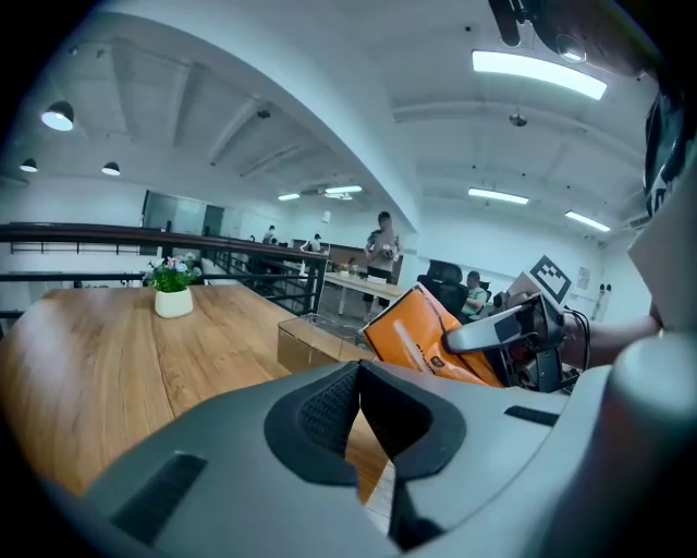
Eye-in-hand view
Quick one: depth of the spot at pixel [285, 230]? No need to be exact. It's roughly 618 centimeters from the lens.
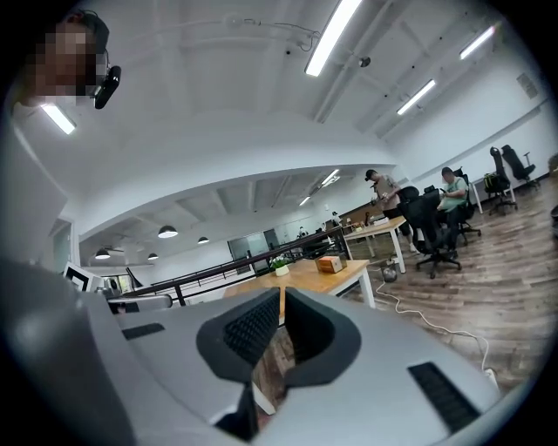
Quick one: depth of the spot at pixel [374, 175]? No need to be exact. It's roughly 226 centimeters from the lens.
